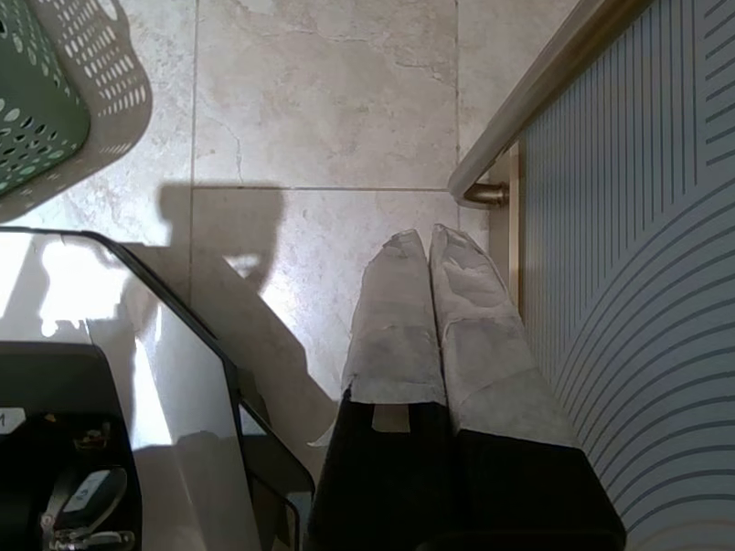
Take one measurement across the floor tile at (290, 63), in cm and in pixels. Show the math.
Real size ≈ 32.2 cm
Edge pixels: (197, 63), (454, 63)
Apparent size = 454 − 197 = 257 px
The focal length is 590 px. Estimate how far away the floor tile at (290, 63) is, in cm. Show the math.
Depth = focal length × real size / apparent size = 590 × 32.2 / 257 = 73.9 cm
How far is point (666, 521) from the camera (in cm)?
33.1
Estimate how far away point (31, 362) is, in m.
0.464
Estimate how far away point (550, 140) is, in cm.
54.0
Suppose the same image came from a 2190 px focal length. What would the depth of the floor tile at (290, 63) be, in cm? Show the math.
Depth = focal length × real size / apparent size = 2190 × 32.2 / 257 = 274.4 cm
